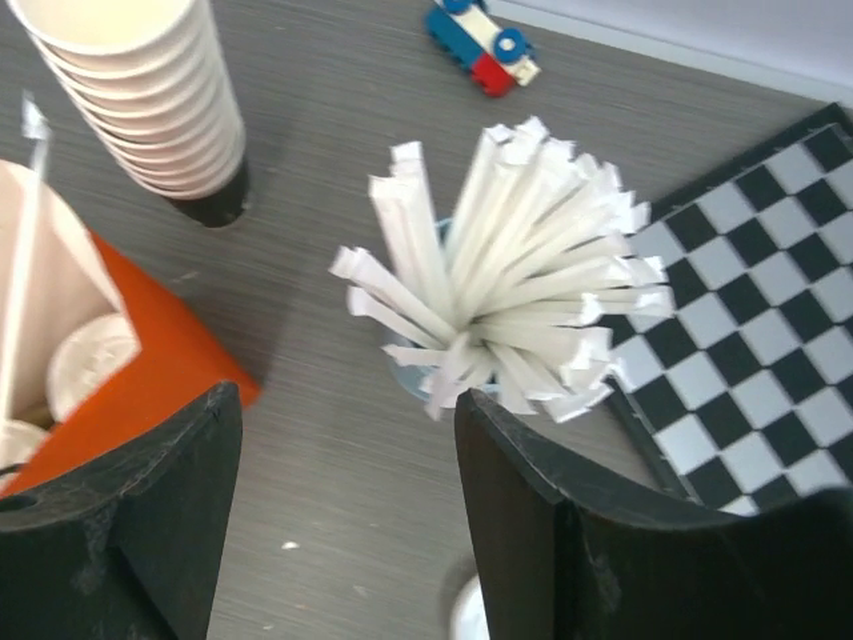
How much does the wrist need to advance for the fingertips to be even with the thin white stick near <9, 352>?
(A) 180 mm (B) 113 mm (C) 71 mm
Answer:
B
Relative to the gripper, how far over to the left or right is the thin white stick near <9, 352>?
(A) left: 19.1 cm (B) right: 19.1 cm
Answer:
A
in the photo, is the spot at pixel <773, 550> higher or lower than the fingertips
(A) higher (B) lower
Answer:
B
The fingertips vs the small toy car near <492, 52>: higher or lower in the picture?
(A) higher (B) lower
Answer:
B
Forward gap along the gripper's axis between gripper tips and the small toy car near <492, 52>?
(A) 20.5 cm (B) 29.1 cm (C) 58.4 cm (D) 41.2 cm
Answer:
D
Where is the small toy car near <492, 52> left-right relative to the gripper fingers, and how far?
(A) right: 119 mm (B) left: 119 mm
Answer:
A
